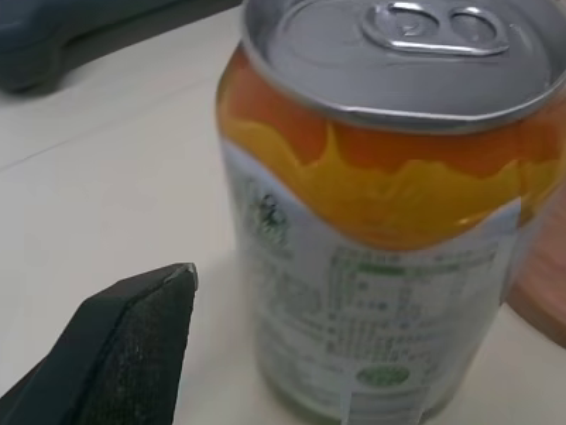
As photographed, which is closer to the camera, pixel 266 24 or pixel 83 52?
pixel 266 24

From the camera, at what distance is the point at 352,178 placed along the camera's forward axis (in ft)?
0.28

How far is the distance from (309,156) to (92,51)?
0.777 feet

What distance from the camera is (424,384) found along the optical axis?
0.415 ft

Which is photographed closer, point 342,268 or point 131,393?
point 131,393

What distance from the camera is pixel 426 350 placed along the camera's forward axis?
11.3cm

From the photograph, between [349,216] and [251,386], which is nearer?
[349,216]

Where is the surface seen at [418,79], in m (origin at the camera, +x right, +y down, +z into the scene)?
(0.021, -0.021, 0.087)

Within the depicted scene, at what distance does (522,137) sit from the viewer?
3.45 inches

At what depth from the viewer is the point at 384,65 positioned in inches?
3.53

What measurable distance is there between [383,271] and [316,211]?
1.6 cm

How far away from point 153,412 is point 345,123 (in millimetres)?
50

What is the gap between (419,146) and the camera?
3.27 inches

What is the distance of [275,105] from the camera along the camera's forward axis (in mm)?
89

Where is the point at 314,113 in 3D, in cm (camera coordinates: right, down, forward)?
(0.5, -1.5, 8.5)

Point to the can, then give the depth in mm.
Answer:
[395, 187], 84 mm

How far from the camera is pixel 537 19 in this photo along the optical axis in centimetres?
10.5

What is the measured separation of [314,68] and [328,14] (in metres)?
0.02
